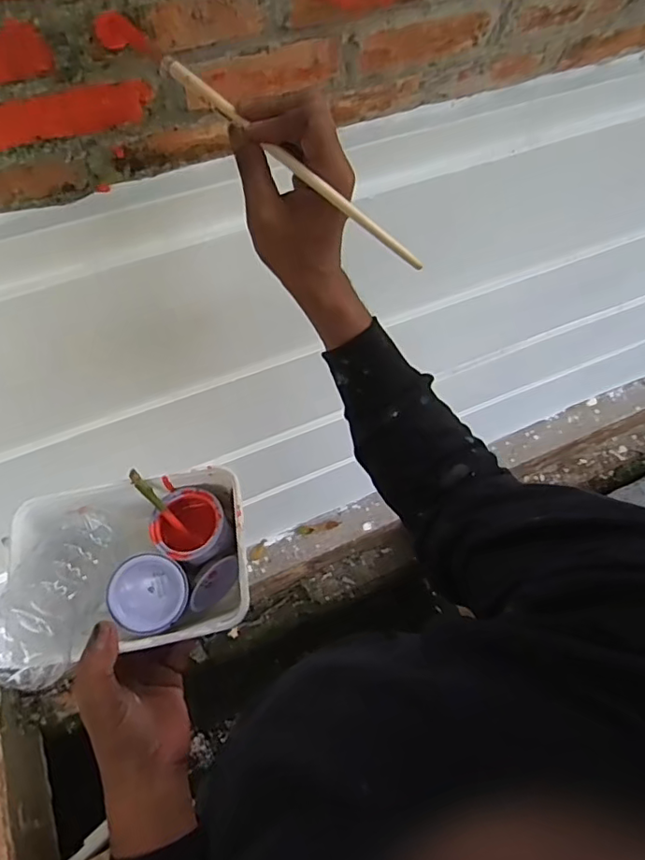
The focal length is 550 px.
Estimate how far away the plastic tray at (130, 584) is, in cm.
42.2
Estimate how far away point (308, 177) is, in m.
0.38
